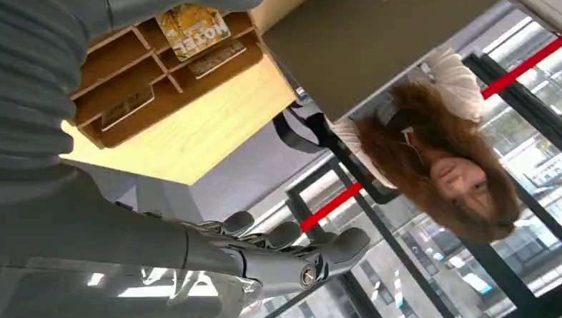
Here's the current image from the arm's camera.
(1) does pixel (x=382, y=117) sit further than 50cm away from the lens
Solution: Yes
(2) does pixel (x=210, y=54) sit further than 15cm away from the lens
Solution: Yes
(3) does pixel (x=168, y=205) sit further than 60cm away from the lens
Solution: Yes
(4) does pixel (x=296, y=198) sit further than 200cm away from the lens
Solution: Yes
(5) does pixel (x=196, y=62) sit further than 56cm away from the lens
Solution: No
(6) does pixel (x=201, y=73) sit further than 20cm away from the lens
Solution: Yes
